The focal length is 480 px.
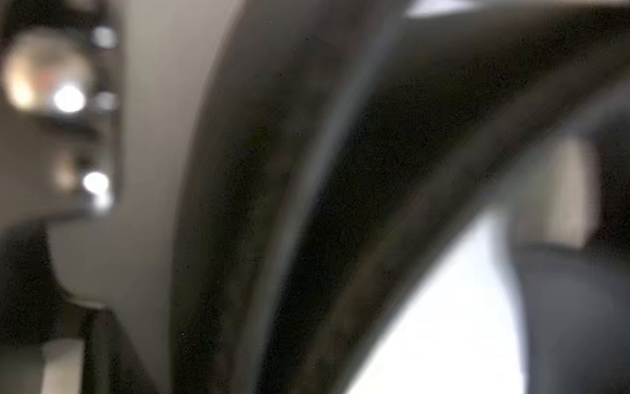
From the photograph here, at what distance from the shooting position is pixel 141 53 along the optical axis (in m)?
0.063

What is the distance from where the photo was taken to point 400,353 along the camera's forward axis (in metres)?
0.102

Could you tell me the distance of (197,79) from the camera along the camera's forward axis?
6.8cm

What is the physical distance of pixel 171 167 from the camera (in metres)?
0.069

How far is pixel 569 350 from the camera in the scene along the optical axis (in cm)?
12.1

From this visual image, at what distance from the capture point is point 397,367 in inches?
4.04

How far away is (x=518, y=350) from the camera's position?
4.69 inches

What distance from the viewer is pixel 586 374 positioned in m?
0.121

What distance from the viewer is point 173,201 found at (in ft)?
0.233
